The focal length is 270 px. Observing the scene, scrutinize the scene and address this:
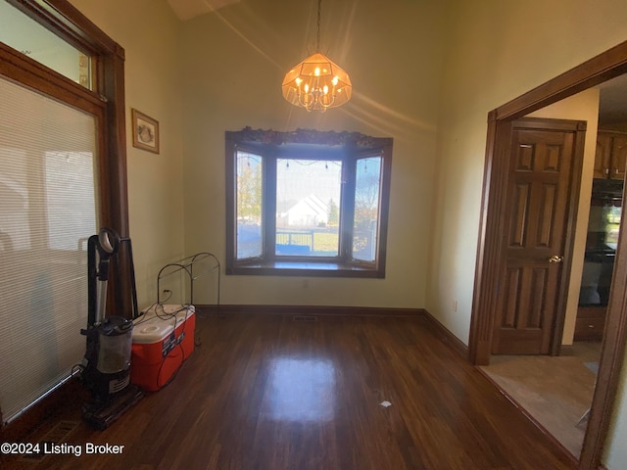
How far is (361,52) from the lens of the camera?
10.4ft

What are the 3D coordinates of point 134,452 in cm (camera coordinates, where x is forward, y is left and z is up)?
(148, 99, -121)

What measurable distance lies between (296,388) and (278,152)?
9.32ft

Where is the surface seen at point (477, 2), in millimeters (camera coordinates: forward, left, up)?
(2510, -1541, 2184)

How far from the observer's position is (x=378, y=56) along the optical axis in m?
3.17

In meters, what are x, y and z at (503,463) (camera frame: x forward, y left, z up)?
(1.49, -1.06, -1.28)

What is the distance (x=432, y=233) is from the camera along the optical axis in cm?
332

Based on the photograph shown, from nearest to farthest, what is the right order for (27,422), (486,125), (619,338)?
1. (619,338)
2. (27,422)
3. (486,125)

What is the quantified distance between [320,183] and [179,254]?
6.66 ft

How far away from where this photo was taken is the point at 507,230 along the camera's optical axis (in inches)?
98.6

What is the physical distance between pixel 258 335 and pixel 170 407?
3.65 feet

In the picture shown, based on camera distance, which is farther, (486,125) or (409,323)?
(409,323)

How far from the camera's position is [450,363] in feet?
8.05

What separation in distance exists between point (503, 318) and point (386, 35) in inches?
133

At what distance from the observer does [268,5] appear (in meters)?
3.09

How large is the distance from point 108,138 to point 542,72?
3.17m

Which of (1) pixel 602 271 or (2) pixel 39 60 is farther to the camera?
(1) pixel 602 271

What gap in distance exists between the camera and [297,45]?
315 centimetres

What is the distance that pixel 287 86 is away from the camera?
210 centimetres

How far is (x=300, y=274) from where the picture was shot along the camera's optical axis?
3.44 metres

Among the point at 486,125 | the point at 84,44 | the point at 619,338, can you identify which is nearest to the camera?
the point at 619,338

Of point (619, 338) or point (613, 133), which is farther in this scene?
point (613, 133)

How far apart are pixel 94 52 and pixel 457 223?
11.4 feet
